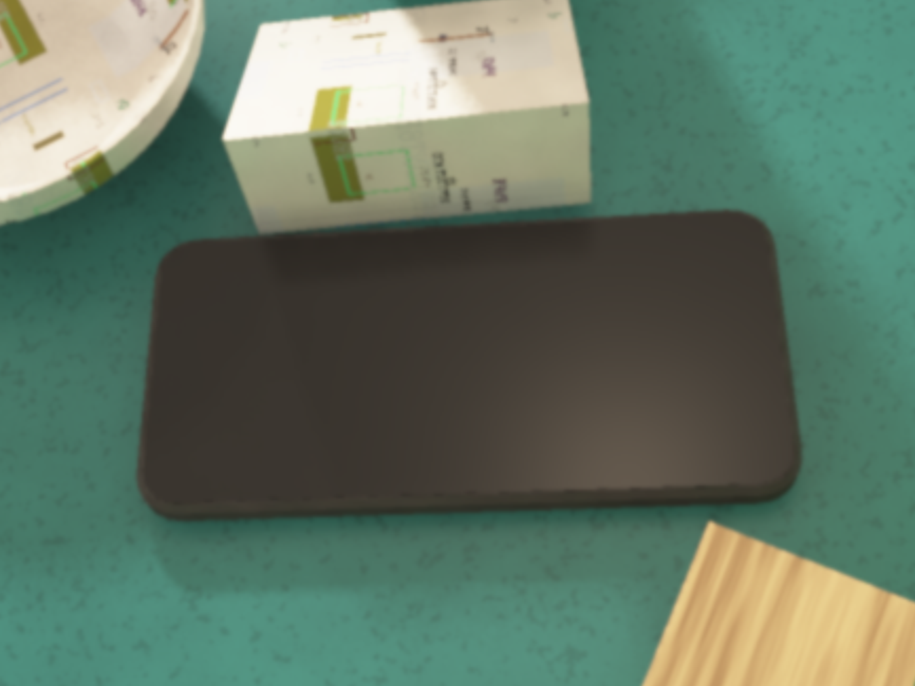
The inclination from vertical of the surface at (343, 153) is 0 degrees.
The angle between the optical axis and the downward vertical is 27 degrees.
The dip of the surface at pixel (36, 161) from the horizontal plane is 0 degrees.
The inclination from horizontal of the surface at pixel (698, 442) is 0 degrees.
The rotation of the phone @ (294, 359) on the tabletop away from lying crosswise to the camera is 1 degree.
